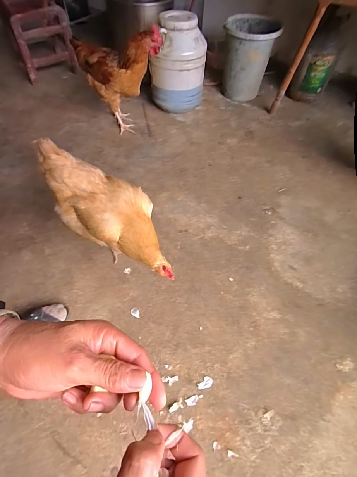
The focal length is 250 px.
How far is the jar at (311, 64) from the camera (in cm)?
122.6
